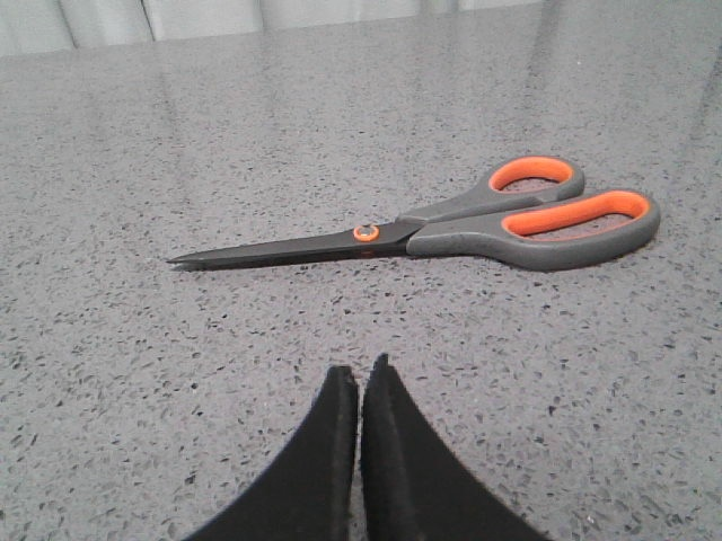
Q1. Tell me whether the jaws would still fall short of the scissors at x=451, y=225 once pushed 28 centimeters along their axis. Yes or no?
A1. no

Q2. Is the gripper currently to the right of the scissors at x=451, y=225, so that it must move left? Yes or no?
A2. no

